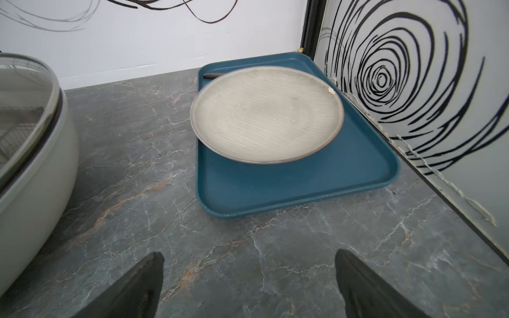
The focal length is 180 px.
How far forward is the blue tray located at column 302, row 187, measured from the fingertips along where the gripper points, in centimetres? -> 10
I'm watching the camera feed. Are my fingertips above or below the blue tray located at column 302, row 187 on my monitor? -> below
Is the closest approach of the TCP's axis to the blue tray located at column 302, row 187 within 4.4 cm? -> no
